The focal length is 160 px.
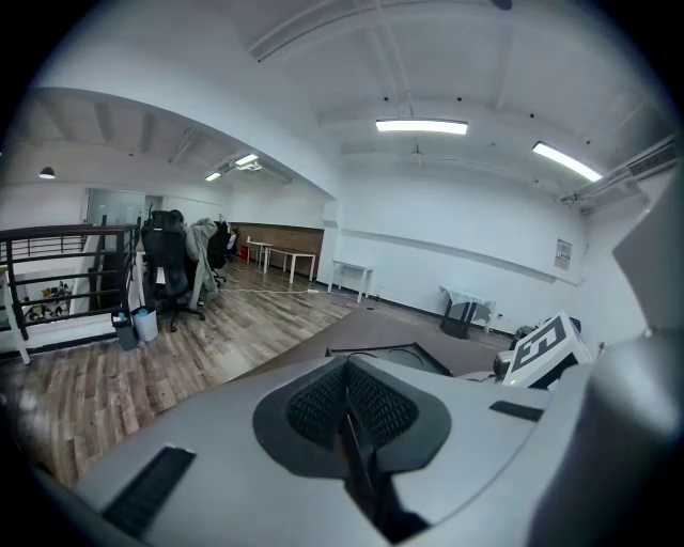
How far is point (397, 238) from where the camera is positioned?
3617 millimetres

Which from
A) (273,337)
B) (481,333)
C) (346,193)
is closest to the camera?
(273,337)

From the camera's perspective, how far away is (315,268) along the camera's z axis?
15.647ft

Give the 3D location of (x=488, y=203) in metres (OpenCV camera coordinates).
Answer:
(3.030, -1.516, 2.567)

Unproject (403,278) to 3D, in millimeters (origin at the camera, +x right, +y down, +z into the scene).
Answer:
(1374, 73, 3675)

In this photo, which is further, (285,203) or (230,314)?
(285,203)

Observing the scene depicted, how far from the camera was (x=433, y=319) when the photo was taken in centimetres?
326.7

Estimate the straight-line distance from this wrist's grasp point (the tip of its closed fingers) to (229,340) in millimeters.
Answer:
2040

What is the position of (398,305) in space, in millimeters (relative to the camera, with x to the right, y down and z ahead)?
(1290, 727, 3787)

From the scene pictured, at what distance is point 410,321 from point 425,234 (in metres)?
1.88

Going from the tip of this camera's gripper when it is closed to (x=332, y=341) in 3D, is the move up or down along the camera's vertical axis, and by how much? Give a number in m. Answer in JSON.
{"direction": "down", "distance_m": 0.205}

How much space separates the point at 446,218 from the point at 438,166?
1.22 m

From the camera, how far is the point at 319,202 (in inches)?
173.83

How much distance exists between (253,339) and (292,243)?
3.85m

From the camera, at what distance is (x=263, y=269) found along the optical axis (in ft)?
16.12

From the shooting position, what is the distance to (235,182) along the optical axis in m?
5.94

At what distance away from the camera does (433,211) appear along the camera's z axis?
3.12 meters

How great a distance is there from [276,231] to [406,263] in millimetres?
4350

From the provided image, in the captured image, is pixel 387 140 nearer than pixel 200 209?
Yes

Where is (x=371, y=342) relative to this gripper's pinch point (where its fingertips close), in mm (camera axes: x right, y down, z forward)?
(102, 229, 533)

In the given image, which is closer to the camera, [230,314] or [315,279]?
[230,314]

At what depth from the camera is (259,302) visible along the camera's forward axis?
103.02 inches

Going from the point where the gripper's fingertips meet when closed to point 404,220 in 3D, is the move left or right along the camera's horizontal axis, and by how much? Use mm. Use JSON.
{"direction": "right", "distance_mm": 1334}

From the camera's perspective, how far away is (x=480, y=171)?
251.2 centimetres

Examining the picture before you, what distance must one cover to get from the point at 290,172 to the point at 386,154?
2.11 meters

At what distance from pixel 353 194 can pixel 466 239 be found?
2849 mm

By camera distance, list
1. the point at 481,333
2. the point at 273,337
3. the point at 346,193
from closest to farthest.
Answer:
1. the point at 273,337
2. the point at 481,333
3. the point at 346,193
